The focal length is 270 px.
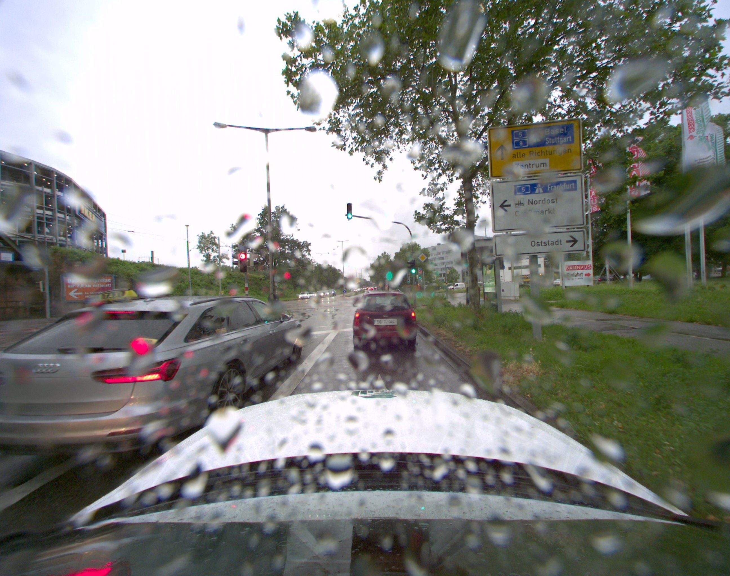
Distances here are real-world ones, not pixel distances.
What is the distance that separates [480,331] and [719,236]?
7127mm

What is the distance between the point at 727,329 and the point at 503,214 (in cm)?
664

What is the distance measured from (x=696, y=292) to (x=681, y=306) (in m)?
4.13

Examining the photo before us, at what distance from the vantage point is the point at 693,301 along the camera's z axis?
10.7 meters

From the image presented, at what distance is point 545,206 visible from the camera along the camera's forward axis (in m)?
6.07

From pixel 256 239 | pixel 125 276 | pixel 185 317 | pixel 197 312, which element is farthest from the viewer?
pixel 256 239

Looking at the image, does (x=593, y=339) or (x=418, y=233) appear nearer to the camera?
(x=593, y=339)

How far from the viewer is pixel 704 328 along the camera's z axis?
720cm

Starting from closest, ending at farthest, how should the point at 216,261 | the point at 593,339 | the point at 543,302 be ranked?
1. the point at 593,339
2. the point at 543,302
3. the point at 216,261

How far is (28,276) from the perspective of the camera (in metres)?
26.5

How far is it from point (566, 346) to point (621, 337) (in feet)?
5.69

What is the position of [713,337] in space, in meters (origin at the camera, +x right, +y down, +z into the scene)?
(7.81, 1.16, 6.21)

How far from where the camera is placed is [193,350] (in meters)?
2.65

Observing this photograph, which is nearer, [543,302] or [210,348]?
[210,348]

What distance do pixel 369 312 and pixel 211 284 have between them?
161ft

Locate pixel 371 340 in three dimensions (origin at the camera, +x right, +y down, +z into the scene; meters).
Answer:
(0.03, 1.34, 6.79)

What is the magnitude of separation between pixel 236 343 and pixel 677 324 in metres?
11.4

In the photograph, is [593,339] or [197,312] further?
[593,339]

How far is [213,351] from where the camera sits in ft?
9.58

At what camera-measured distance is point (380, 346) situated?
6.42m

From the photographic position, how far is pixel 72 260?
2815 centimetres

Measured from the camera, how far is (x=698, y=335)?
255 inches

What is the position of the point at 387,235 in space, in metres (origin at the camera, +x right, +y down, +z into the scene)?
(1.04, -2.98, 16.32)
